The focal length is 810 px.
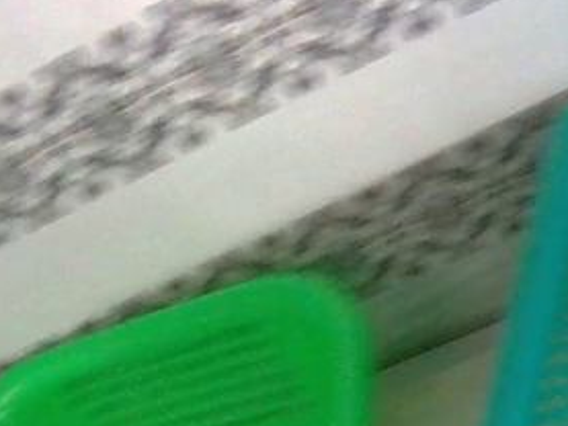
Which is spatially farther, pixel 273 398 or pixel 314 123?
pixel 273 398

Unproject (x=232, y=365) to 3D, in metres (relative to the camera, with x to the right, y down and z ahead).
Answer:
(-0.027, 0.082, 0.436)

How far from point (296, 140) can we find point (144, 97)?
74mm

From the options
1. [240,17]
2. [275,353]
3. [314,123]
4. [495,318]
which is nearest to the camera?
[240,17]

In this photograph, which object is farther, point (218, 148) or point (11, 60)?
point (218, 148)

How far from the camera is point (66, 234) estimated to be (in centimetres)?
42.3

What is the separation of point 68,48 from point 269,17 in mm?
88

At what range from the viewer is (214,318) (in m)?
0.419

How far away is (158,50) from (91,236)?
0.112 m

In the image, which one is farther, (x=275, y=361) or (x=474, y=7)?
(x=275, y=361)

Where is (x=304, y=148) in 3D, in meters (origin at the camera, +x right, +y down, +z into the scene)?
(0.011, -0.031, 0.399)

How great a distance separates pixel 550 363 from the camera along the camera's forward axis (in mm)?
299

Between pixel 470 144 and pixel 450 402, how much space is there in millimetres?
141

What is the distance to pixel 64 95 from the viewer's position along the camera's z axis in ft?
1.234

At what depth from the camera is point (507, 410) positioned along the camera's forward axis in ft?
0.920

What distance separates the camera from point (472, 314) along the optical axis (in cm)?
46.9

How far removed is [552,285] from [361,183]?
0.418 ft

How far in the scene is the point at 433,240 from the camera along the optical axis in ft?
1.438

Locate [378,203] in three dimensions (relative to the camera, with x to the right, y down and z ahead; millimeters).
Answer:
(50, -5, 421)

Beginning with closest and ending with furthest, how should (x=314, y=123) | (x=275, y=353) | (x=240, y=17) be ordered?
1. (x=240, y=17)
2. (x=314, y=123)
3. (x=275, y=353)

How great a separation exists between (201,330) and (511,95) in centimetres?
19.7

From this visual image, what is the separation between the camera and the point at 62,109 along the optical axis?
381 mm

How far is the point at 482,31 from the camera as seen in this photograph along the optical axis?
365 mm
